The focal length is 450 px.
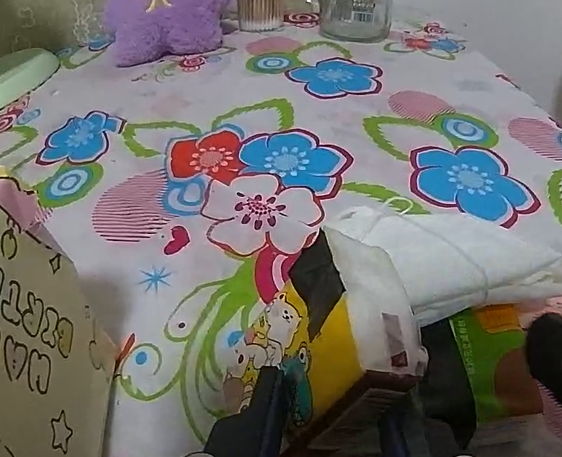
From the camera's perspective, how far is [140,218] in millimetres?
244

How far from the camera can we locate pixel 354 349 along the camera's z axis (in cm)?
9.2

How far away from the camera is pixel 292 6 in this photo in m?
0.51

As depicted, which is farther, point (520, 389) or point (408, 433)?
point (520, 389)

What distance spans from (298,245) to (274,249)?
1.2 cm

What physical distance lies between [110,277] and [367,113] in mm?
214

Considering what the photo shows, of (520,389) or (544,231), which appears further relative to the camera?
(544,231)

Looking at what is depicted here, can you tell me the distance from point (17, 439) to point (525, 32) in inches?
29.98

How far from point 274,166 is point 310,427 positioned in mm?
190

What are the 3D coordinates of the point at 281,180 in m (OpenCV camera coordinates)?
(0.000, -0.028, 0.261)

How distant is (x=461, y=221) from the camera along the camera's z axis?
163 mm

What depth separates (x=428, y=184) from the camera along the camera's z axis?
0.25m

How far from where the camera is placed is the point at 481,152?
27.9cm

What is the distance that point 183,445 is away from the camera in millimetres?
146

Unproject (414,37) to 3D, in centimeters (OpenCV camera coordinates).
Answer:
(14.8, -22.3, 46.5)

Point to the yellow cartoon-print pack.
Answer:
[322,338]

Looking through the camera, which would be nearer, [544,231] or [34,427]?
[34,427]

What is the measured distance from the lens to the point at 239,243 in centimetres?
22.2
